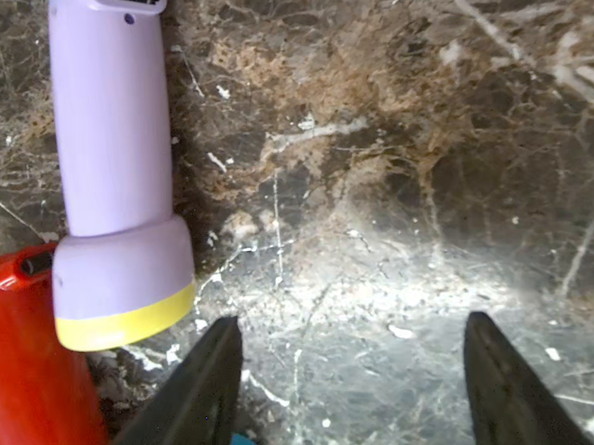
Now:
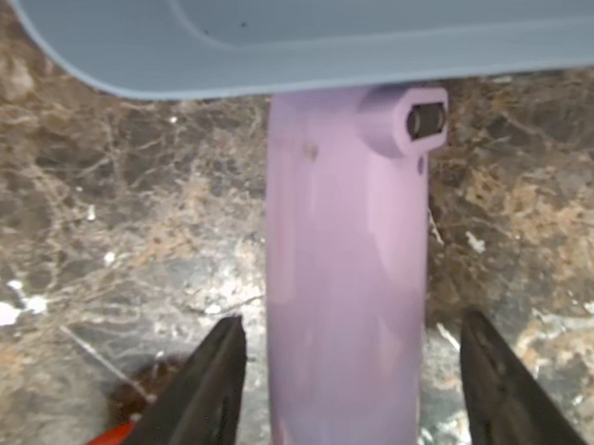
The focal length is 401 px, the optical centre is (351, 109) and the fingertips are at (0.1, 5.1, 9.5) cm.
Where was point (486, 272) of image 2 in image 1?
[233, 111]
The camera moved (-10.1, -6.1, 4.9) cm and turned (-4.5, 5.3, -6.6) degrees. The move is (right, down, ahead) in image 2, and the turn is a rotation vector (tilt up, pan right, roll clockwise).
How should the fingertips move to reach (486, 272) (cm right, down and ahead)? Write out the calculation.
In image 1: (233, 111)
Lens distortion: small
Without the rotation = (233, 111) rotated by (4.5, -5.3, 6.6) degrees = (193, 63)
Disparity in x = 193 − 486 = -293 px
Pixels from centre = 193 − 351 = -158 px
Depth = (focal length × move right − pixels from centre × move ahead) / disparity = (401 × (-10.1) − (-158) × 4.9) / (-293) = (-4050.1 − (-774.2)) / (-293) = -3275.9 / (-293) = 11.2 cm
Right of the camera ≈ 3.8 cm
Down from the camera ≈ 4.3 cm
From the fingertips = (right, down, depth) − fingertips = (3.8, 4.3, 11.2) − (0.1, 5.1, 9.5) = (3.7, -0.8, 1.7) cm
Between the fingers? no
